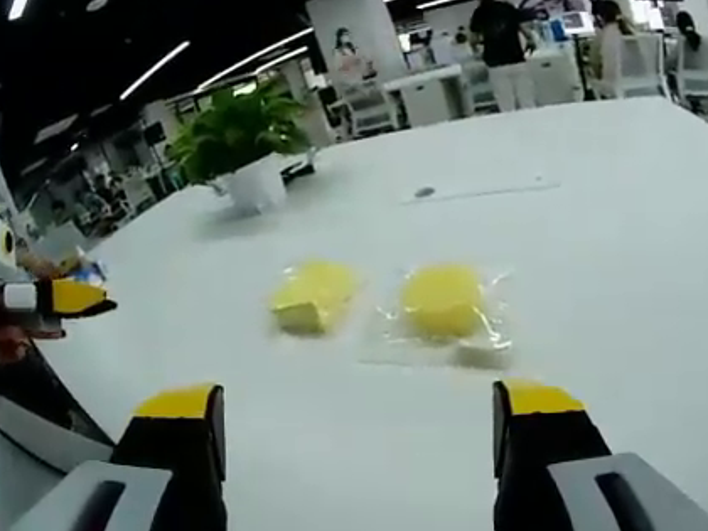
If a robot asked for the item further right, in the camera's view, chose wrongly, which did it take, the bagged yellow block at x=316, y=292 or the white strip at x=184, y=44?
The white strip
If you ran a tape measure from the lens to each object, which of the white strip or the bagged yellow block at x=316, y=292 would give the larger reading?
The white strip
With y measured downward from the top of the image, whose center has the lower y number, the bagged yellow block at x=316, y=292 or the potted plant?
The potted plant
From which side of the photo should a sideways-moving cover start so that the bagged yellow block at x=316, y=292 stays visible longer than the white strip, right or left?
Left
